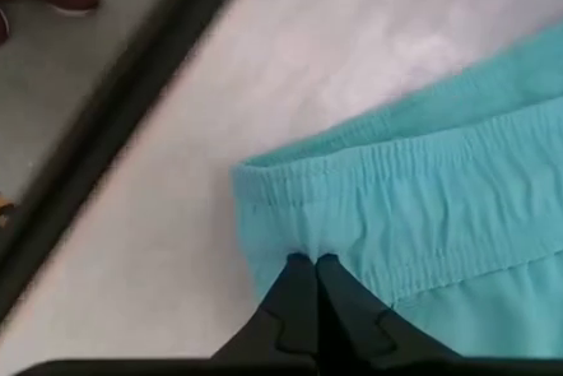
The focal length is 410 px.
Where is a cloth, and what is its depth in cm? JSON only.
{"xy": [485, 195], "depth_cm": 13.5}
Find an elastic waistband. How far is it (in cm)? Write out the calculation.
Position in the image: (511, 185)
Endpoints: (456, 127), (496, 270)
Size in pixels = √((496 - 456)² + (270 - 127)²) = 148 px
Actual size ≈ 4.8 cm
Distance = focal length · actual size / size in pixels = 410 · 4.8 / 148 = 13.3 cm
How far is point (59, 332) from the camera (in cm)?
12.6
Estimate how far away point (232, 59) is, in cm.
13.0
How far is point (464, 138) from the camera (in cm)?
13.5
